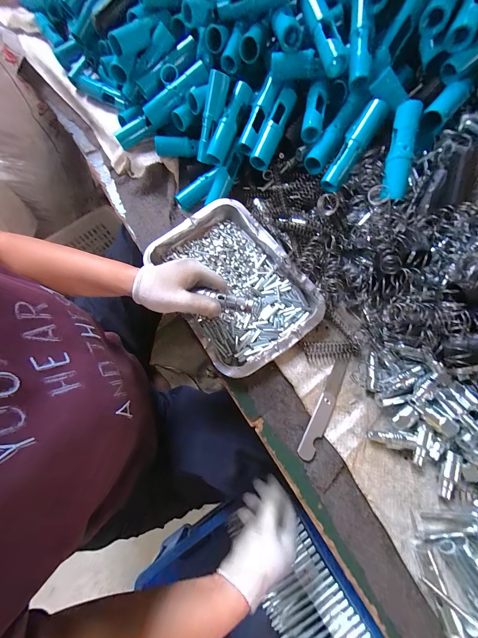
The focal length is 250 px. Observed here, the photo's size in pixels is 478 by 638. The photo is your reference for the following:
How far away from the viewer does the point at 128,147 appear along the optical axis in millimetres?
456

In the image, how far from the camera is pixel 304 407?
13.36 inches

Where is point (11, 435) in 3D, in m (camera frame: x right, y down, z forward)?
(-0.168, 0.086, 0.188)

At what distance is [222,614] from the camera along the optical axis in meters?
0.28

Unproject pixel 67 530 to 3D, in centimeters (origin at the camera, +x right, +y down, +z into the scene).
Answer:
(-13.5, 16.7, 20.1)

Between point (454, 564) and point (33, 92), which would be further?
point (33, 92)

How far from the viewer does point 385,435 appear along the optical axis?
0.31 metres

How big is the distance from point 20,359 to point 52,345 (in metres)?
0.04

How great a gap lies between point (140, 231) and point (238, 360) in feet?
0.96

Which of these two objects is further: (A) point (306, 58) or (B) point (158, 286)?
(A) point (306, 58)

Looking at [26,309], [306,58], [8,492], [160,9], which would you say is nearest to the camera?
[8,492]

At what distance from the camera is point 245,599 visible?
28.9cm

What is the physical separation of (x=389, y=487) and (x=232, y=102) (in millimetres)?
587

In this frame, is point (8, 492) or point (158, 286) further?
point (158, 286)

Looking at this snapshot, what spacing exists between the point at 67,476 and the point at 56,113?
29.27 inches

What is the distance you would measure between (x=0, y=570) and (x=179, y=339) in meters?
0.87

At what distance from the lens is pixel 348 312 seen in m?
0.39

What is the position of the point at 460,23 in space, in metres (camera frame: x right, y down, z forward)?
(0.255, -0.340, 0.283)

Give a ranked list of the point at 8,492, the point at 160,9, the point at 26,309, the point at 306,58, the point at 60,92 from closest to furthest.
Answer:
the point at 8,492 < the point at 26,309 < the point at 306,58 < the point at 160,9 < the point at 60,92

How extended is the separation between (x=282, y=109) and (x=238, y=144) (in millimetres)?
83

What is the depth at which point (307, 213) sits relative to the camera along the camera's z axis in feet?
1.27

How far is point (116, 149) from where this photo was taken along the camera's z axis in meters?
0.48

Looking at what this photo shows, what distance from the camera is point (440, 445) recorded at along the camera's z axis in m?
0.31
